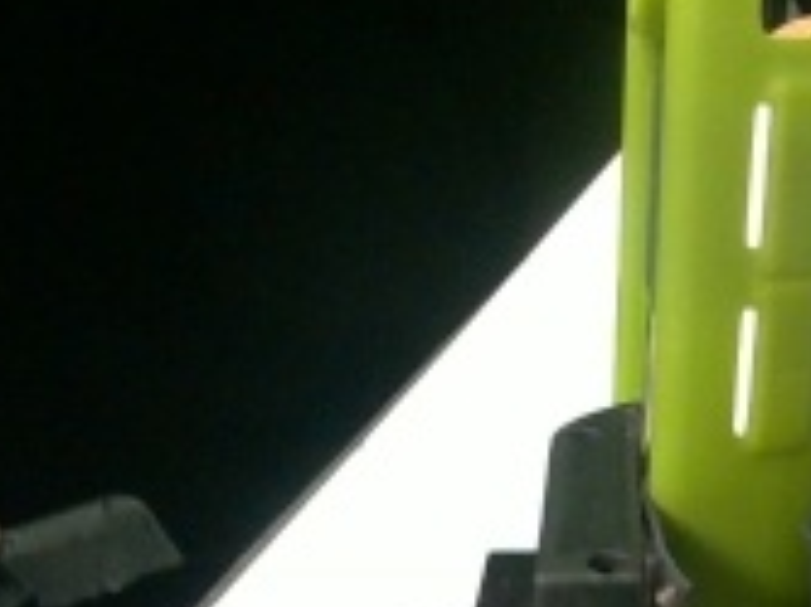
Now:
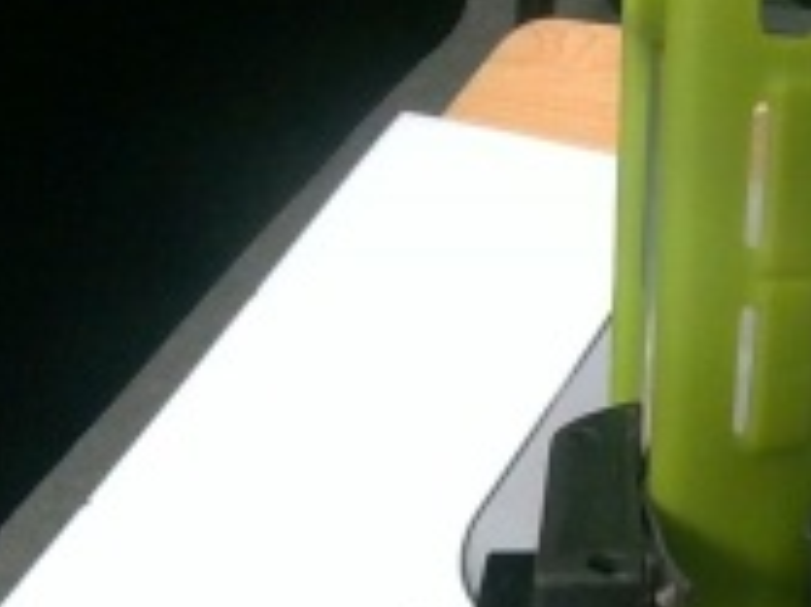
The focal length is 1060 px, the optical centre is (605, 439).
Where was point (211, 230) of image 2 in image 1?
[448, 283]
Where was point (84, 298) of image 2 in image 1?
[332, 339]
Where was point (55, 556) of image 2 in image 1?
[331, 492]
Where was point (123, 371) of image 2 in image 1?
[360, 411]
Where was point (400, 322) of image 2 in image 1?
hidden
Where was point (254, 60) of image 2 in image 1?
[498, 125]
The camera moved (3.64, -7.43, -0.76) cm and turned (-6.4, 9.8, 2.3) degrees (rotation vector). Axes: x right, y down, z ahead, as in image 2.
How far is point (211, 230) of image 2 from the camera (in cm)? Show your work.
Match in image 1: (448, 283)
Lens distortion: small
Corrected for the turn = (448, 283) rotated by (6.4, -9.8, -2.3) degrees = (241, 161)
Parallax in y = 161 - 230 = -69 px
Pixels from centre = 161 - 439 = -278 px
Depth = (focal length * move down - pixels from centre * move ahead) / parallax = (1060 * (-7.43) - (-278) * (-0.76)) / (-69) = (-7875.8 - 211.28) / (-69) = -8087.08 / (-69) = 117.2 cm
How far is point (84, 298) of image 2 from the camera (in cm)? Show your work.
Match in image 1: (332, 339)
Lens distortion: small
Corrected for the turn = (332, 339) rotated by (6.4, -9.8, -2.3) degrees = (114, 223)
Parallax in y = 223 - 298 = -75 px
Pixels from centre = 223 - 439 = -216 px
Depth = (focal length * move down - pixels from centre * move ahead) / parallax = (1060 * (-7.43) - (-216) * (-0.76)) / (-75) = (-7875.8 - 164.16) / (-75) = -8039.96 / (-75) = 107.2 cm
